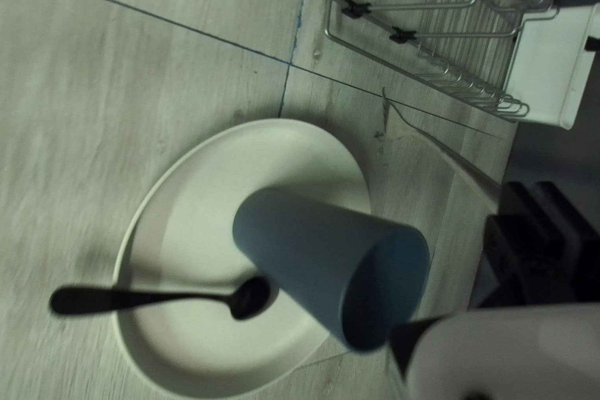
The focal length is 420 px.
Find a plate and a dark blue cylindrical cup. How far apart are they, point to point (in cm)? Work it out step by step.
Plate: pixel (208, 356), depth ~ 37.0 cm
Dark blue cylindrical cup: pixel (342, 257), depth ~ 25.8 cm
Offset in the image plane ~ 15.5 cm
Depth offset = 37.0 - 25.8 = 11.2 cm
Total distance = sqrt(offset in the image plane**2 + depth offset**2) = sqrt(15.5**2 + 11.2**2) = 19.1 cm
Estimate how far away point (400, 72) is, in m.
0.436
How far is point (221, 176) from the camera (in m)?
0.333
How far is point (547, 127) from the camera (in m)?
0.710
